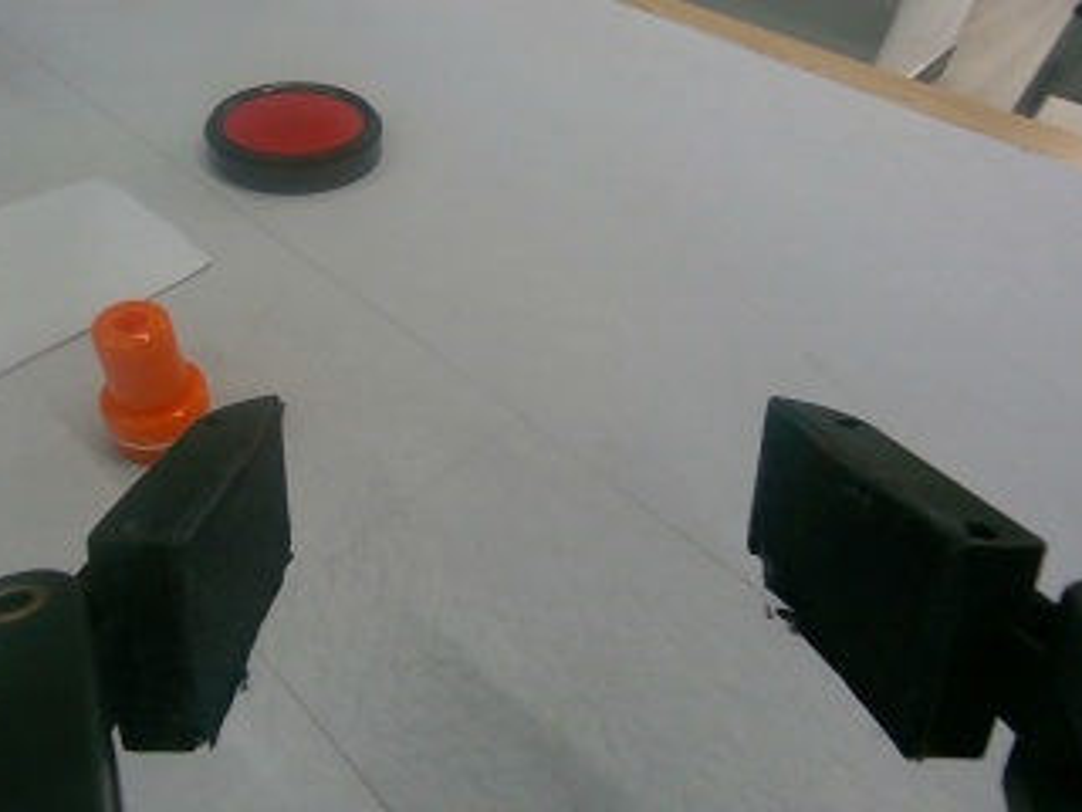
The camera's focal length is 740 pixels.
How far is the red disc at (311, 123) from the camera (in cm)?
28.7
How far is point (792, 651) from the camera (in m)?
0.162
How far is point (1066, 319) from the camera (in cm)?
25.0
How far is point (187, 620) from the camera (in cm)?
6.8
